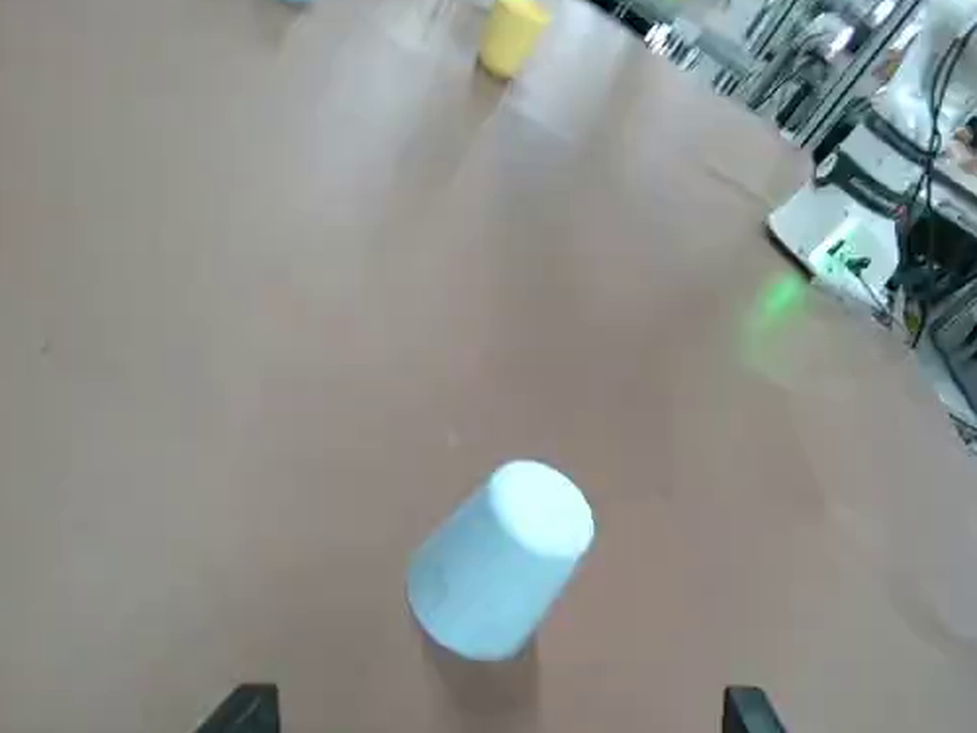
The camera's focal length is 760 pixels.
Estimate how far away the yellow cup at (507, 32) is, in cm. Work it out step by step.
True span ≈ 6.3 cm
Edges: (488, 23), (534, 46)
Apparent span = √((534 − 488)² + (46 − 23)²) = 51 px
Distance = focal length × true span ÷ apparent span = 760 × 6.3 ÷ 51 = 93.9 cm
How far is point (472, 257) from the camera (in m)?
0.652
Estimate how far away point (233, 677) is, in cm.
32.5
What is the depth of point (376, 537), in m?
0.412
